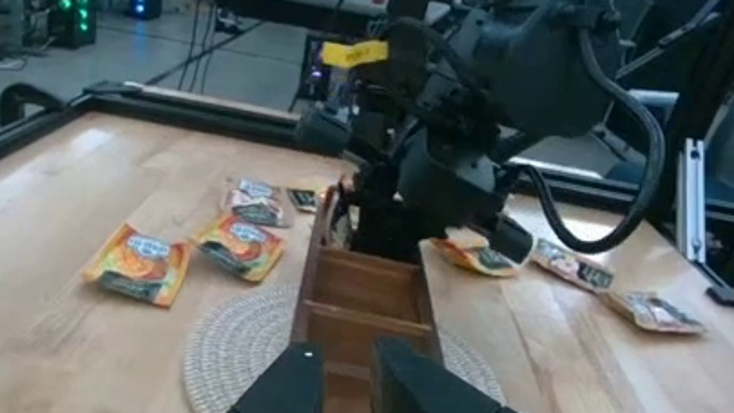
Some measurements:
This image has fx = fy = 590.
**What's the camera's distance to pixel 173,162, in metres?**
Roughly 0.619 metres.

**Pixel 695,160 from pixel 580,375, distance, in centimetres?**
Straight line: 37.4 centimetres.

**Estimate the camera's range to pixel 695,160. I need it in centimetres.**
Approximately 69.2 centimetres.

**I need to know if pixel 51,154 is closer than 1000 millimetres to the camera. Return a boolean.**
True

